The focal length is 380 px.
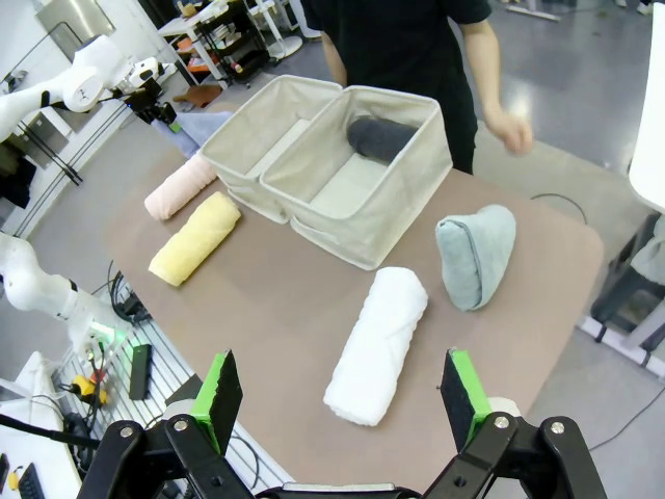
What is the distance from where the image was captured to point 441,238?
41.0cm

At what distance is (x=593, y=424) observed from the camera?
3.457 feet

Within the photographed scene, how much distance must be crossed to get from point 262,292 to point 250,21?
3044 millimetres

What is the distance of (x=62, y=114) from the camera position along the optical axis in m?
3.129

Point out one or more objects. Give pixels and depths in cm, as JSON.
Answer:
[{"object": "white roll", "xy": [379, 344], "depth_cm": 48.3}]

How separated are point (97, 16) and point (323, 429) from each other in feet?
14.480

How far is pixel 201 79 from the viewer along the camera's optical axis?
10.904 feet

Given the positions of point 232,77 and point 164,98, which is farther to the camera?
point 164,98

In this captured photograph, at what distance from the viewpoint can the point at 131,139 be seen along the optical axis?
3323mm

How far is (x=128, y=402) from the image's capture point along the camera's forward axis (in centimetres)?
84.2

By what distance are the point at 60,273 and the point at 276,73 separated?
99.64 inches

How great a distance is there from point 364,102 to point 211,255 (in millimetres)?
451

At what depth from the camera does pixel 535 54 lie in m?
2.071

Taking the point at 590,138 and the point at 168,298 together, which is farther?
the point at 590,138

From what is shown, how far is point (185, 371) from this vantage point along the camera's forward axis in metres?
0.831

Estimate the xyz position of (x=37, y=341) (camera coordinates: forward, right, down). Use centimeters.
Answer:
(230.9, -236.0, 67.3)

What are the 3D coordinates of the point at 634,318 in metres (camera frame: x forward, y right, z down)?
(1.111, 1.162, 0.236)

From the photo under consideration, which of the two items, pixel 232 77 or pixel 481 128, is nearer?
pixel 481 128
